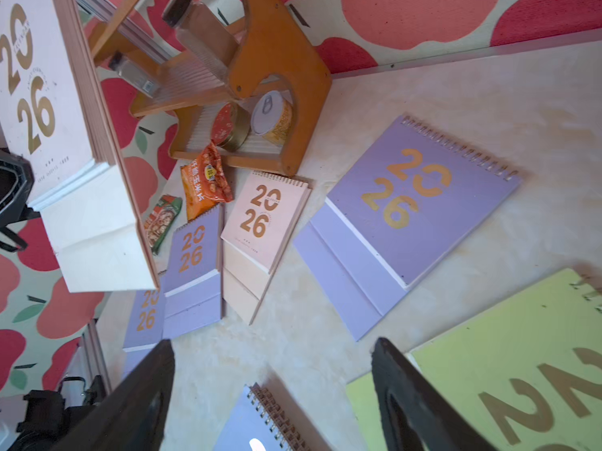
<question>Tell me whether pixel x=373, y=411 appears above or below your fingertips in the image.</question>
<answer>In the image, pixel x=373, y=411 is below the fingertips.</answer>
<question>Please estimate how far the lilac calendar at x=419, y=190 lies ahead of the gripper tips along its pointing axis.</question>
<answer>8.3 in along the approach axis.</answer>
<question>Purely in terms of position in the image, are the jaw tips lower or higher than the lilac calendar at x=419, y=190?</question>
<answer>In the image, the jaw tips appear lower than the lilac calendar at x=419, y=190.</answer>
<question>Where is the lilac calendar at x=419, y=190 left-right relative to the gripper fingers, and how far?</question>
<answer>From here, 6.4 in to the right.</answer>
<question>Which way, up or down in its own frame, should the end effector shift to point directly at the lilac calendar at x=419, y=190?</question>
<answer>Shift down.</answer>
